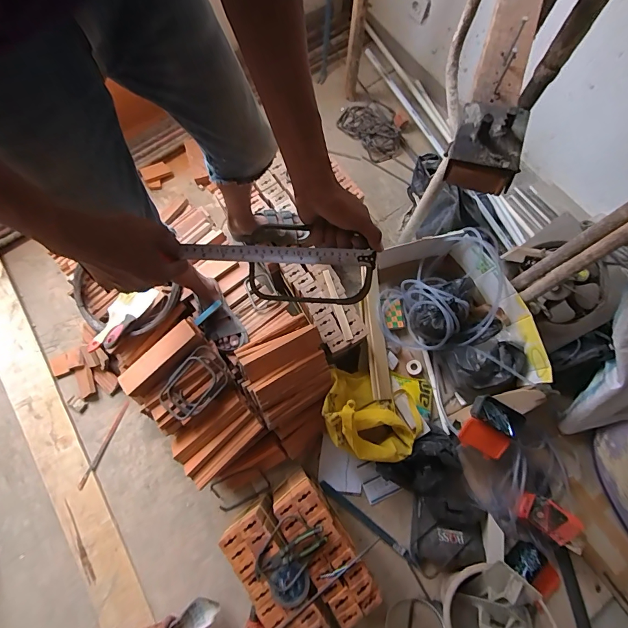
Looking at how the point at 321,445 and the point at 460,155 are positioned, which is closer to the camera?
the point at 460,155

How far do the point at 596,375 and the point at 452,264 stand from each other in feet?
1.851

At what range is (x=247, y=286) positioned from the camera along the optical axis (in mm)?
1199

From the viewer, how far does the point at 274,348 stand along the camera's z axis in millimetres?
1035

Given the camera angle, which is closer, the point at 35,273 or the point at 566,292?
the point at 566,292

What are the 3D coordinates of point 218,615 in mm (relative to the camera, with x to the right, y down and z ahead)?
(-278, 878, 1062)

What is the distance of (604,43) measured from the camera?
1.045 metres

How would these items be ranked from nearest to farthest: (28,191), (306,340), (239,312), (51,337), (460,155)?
(28,191), (460,155), (306,340), (239,312), (51,337)

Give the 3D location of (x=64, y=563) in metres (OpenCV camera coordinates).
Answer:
(-0.774, 0.774, 1.132)

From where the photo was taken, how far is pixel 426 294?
1.180 metres

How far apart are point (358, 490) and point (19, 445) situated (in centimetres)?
114.9

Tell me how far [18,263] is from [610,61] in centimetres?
206.5

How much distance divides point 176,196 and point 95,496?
1.124 metres

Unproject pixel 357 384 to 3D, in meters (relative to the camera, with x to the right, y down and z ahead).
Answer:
(0.141, 0.231, 1.198)

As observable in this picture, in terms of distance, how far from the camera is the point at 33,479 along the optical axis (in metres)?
1.207

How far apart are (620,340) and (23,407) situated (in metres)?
1.890

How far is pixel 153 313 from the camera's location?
1046mm

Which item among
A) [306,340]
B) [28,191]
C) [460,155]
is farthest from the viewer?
[306,340]

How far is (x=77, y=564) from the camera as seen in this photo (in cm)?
112.9

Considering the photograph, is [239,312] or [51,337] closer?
[239,312]

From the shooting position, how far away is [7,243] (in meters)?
1.397

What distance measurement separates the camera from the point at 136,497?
1192 millimetres

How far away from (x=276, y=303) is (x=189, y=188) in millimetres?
705
